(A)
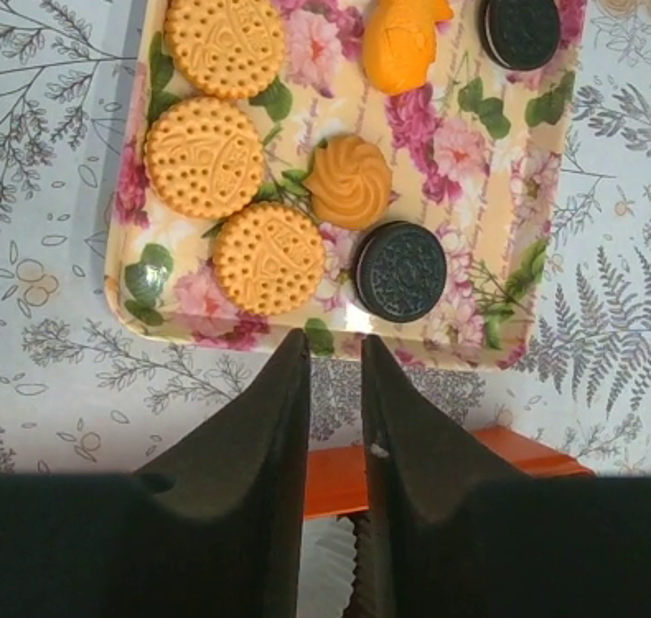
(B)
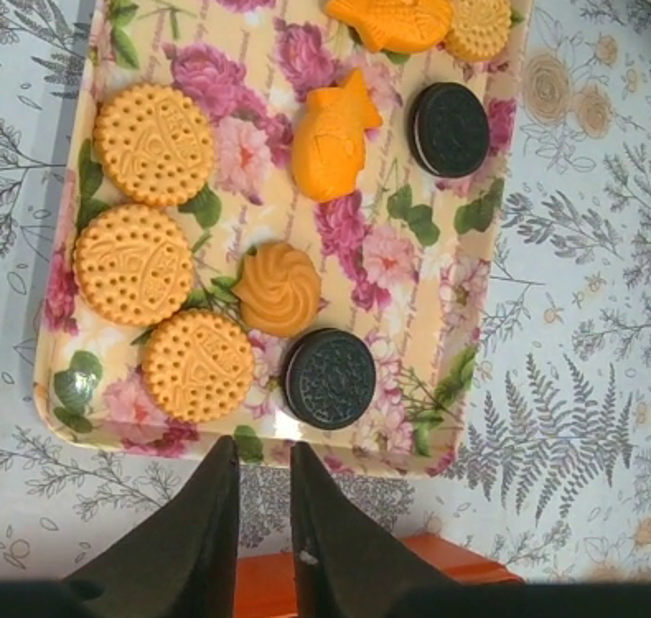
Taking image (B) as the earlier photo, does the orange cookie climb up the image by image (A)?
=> yes
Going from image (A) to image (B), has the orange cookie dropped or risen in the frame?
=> dropped
